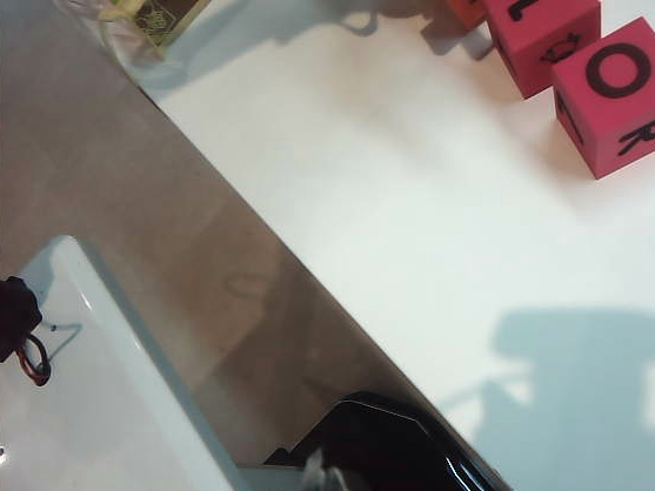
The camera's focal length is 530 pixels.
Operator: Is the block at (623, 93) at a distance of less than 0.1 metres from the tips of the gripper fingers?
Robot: No.
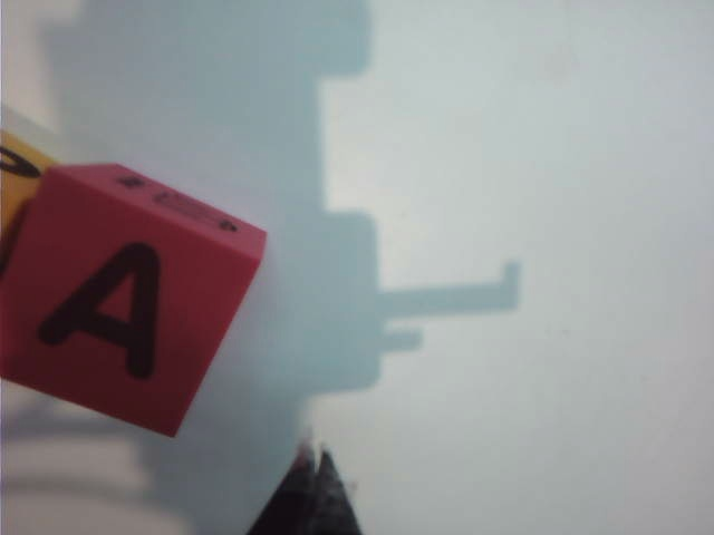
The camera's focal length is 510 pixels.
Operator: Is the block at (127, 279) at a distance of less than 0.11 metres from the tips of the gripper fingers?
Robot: Yes.
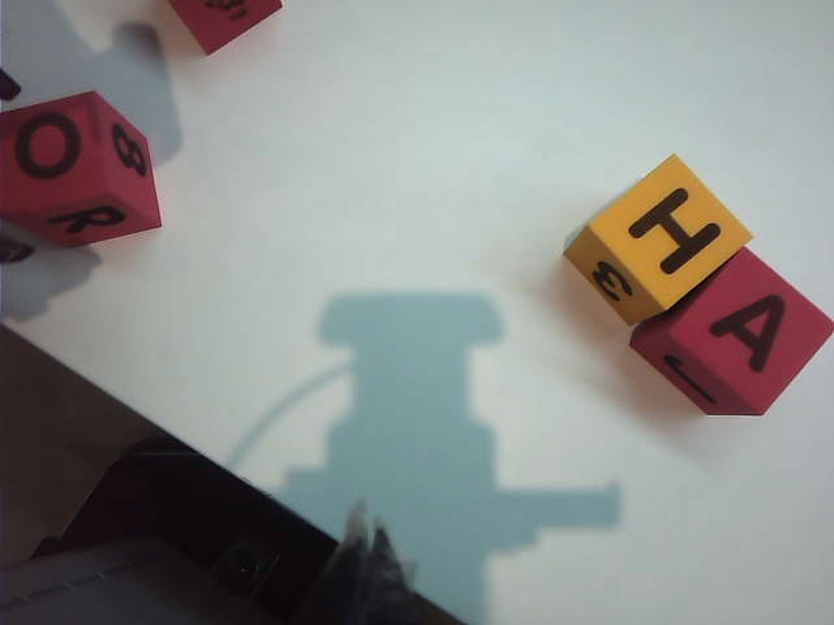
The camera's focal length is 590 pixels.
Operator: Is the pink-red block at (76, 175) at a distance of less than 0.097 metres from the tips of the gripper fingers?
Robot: No.
